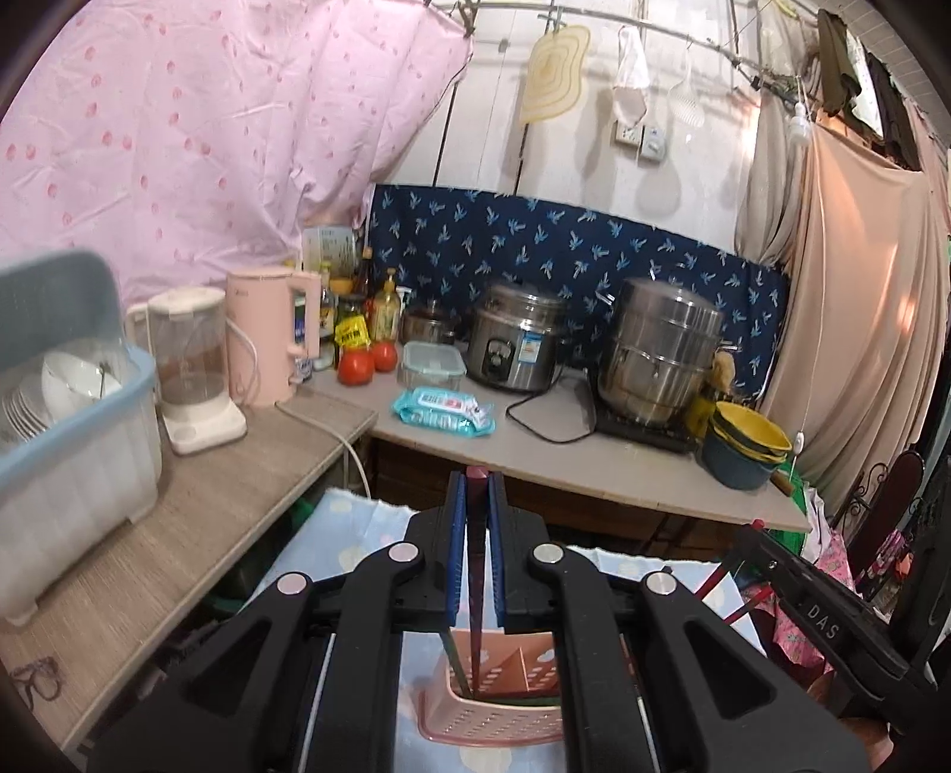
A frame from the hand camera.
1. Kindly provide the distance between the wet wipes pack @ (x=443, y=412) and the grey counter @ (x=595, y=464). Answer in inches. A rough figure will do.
13in.
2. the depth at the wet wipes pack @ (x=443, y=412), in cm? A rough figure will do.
70cm.
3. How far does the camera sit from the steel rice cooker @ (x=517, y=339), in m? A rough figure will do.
0.87m.
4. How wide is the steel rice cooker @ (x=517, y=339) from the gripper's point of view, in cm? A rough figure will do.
22cm.
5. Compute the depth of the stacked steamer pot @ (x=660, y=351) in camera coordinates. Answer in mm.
735mm.
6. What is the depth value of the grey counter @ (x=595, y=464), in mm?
697mm.
